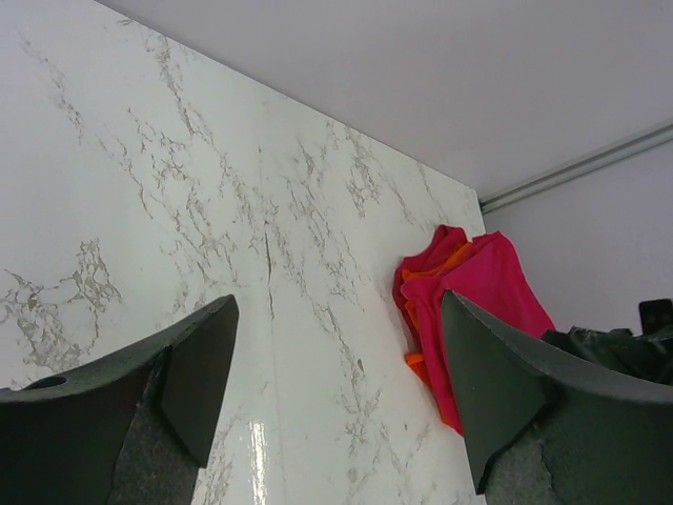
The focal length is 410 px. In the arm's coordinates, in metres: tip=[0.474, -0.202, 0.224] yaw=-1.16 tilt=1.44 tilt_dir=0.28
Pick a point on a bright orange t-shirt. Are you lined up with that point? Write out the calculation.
Bright orange t-shirt: at (417, 364)
Going straight down, the gripper lands at: (129, 387)
Offset right in the image ≈ 0.321 m
Offset up in the image ≈ 0.069 m
Image right, in the arm's axes = (cos(yaw), sin(yaw)) = (cos(-1.16), sin(-1.16)) = (0.399, -0.917)
Image up, in the arm's axes = (-sin(yaw), cos(yaw)) = (0.917, 0.399)
Move = offset right × image right + offset up × image up = 0.321 × (0.399, -0.917) + 0.069 × (0.917, 0.399) = (0.191, -0.267) m
New position = tip + move = (0.474, -0.202) + (0.191, -0.267) = (0.665, -0.469) m
Distance to move = √(0.191² + (-0.267)²) = 0.328 m
Lined up (within 0.02 m)? 0.328 ≥ 0.02, so no
